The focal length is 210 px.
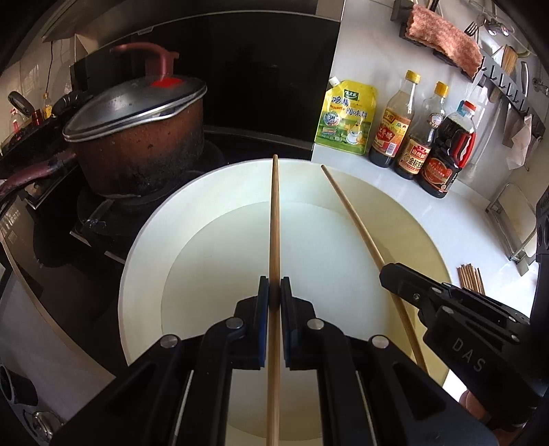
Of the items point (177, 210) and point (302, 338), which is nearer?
point (302, 338)

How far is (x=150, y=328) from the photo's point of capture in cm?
13.1

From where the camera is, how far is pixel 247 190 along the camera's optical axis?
241 mm

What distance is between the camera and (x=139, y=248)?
139mm

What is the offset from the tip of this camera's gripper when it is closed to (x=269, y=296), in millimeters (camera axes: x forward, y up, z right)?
(-17, -2, -2)

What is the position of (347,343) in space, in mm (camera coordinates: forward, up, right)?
(65, -41, 27)

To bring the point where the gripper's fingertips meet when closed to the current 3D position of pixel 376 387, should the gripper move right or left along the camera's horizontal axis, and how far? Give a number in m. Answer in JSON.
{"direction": "right", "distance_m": 0.035}

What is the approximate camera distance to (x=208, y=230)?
225mm

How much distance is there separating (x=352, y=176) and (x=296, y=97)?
0.249 meters

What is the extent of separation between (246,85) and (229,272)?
15.10 inches

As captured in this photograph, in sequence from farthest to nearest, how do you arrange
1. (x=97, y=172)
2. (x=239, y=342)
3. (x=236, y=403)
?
(x=97, y=172), (x=236, y=403), (x=239, y=342)

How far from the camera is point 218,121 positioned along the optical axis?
439 millimetres

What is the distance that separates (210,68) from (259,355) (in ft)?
1.642

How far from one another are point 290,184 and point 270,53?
0.965 feet

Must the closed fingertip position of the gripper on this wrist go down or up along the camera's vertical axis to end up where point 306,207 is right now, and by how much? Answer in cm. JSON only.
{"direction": "up", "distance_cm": 6.4}

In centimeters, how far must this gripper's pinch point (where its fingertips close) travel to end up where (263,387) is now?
8.9

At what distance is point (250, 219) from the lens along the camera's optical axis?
242 millimetres

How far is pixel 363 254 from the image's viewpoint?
0.230 meters

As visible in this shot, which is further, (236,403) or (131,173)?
(131,173)

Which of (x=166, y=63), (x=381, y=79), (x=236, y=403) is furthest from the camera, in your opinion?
(x=381, y=79)

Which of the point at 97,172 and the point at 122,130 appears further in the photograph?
the point at 97,172

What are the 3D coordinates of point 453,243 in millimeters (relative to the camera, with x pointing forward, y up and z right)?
(308, -27, 361)

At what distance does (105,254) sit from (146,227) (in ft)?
0.441

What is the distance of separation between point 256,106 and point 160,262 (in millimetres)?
379

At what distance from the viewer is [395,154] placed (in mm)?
431

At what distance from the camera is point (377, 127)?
0.420 m

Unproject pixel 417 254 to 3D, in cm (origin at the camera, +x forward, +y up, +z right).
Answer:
(19.9, -2.7, 16.4)
